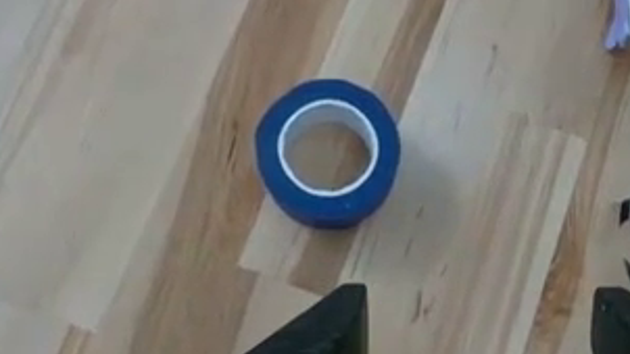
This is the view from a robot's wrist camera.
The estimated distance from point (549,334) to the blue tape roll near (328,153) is thirteen centimetres.
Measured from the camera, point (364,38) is thirty-three centimetres away.
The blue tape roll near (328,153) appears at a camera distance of thirty-one centimetres.
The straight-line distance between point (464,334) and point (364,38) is fifteen centimetres.
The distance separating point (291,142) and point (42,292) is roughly twelve centimetres.
